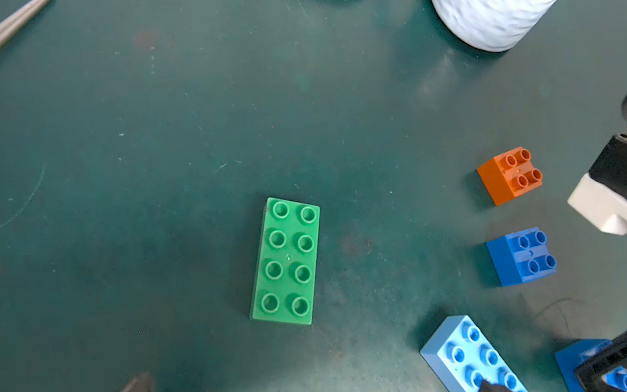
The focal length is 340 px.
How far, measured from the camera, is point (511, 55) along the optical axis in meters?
0.320

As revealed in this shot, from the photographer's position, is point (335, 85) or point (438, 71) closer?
point (335, 85)

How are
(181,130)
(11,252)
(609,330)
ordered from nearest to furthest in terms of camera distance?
(11,252)
(181,130)
(609,330)

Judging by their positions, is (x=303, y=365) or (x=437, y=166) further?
(x=437, y=166)

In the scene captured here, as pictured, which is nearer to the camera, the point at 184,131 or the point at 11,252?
the point at 11,252

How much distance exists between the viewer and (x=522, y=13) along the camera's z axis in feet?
0.905

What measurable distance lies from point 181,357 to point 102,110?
14.2 centimetres

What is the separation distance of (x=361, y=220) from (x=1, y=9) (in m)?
0.252

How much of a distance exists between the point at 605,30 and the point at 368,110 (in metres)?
0.323

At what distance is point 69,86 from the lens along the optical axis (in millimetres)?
206

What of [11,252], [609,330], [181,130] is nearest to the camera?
[11,252]

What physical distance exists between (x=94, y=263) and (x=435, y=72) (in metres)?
0.275

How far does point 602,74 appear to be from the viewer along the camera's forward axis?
0.346 m

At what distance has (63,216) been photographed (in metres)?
0.180

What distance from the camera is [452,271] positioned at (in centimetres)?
22.7

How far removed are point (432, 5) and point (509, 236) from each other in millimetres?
208

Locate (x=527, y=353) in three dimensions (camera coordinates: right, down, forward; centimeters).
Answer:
(14.3, 9.9, 22.0)

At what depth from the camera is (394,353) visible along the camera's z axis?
198 millimetres

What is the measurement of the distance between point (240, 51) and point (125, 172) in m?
0.112

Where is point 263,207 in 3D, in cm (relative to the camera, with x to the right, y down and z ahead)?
(-3.1, 0.7, 21.0)

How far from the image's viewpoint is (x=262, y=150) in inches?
8.77

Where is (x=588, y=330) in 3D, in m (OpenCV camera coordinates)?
(0.198, 0.091, 0.238)

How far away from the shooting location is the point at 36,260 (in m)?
0.170
